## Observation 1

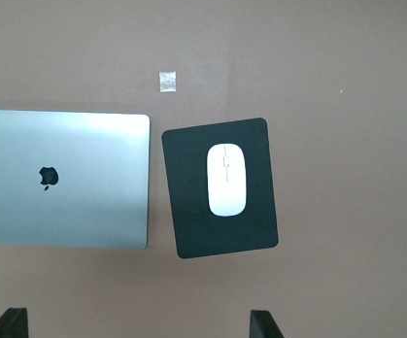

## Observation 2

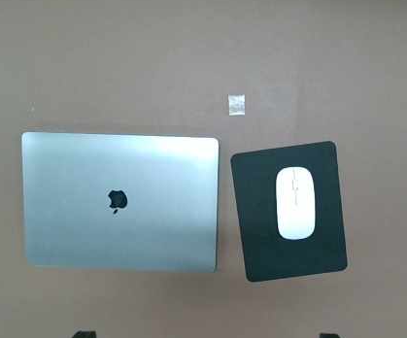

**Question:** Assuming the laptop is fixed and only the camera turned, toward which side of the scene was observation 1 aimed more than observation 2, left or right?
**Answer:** right

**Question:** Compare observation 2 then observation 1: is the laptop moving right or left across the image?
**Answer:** left

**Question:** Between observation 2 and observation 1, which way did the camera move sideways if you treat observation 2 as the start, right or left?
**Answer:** right

